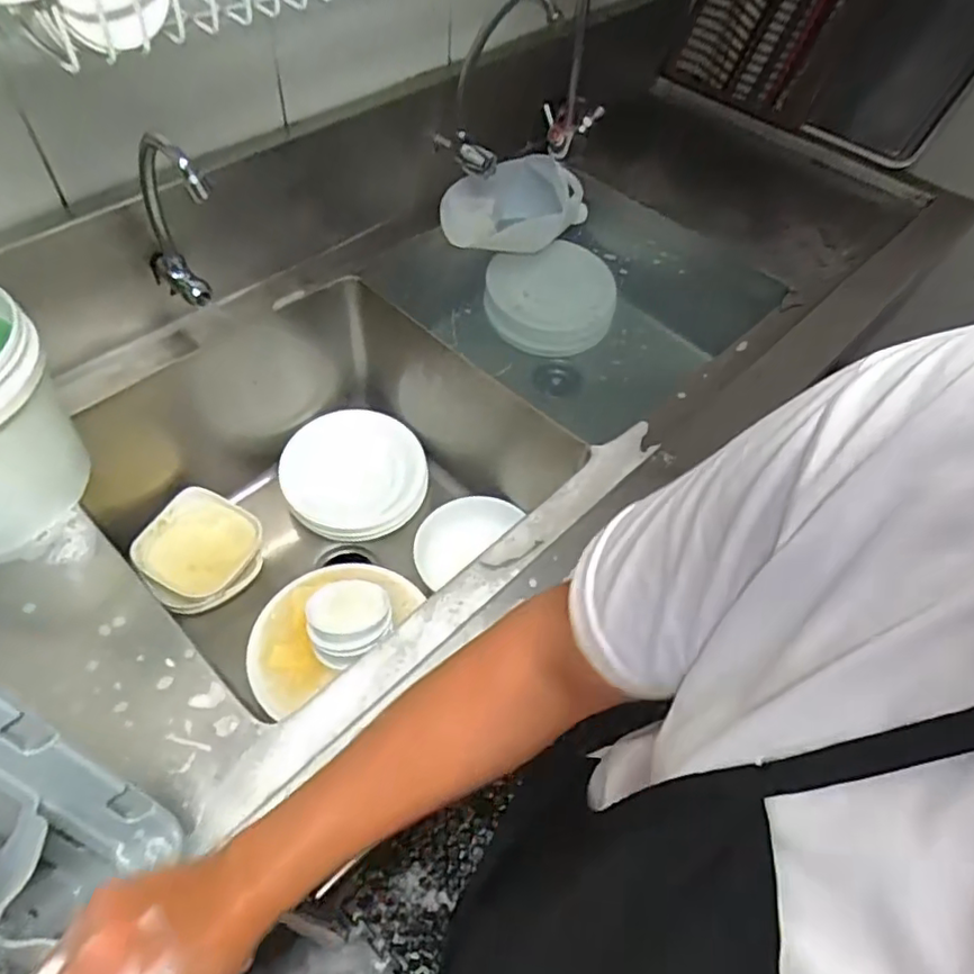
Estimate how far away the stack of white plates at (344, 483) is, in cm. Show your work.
Endpoints: (278, 476), (429, 476)
Actual size ≈ 24.8 cm
Size in the image = 429 - 278 = 151 px
Focal length ≈ 690 px
Depth = focal length × actual size / size in the image = 690 × 24.8 / 151 = 113.3 cm
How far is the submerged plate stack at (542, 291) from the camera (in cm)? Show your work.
Endpoints: (483, 298), (616, 298)
Actual size ≈ 22.8 cm
Size in the image = 616 - 483 = 133 px
Depth = focal length × actual size / size in the image = 690 × 22.8 / 133 = 118.3 cm
